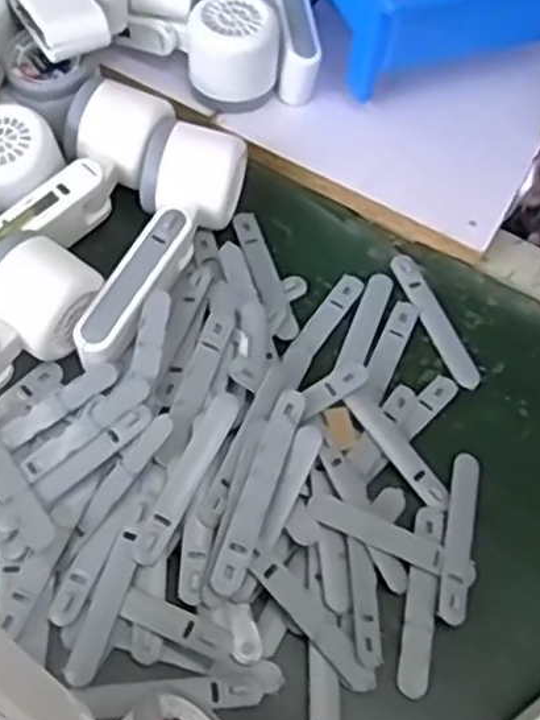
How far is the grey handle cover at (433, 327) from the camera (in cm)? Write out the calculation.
Opposite edges: (397, 254), (473, 389)
Real span: about 9.4 cm
Span in the image = sqrt((473 - 397)^2 + (389 - 254)^2) = 155 px
Focal length: about 820 px
Depth = focal length * real span / span in the image = 820 * 9.4 / 155 = 49.7 cm
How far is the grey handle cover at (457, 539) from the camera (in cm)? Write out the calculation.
Opposite edges: (464, 453), (453, 627)
Real span: about 9.1 cm
Span in the image = sqrt((464 - 453)^2 + (627 - 453)^2) = 174 px
Depth = focal length * real span / span in the image = 820 * 9.1 / 174 = 42.9 cm
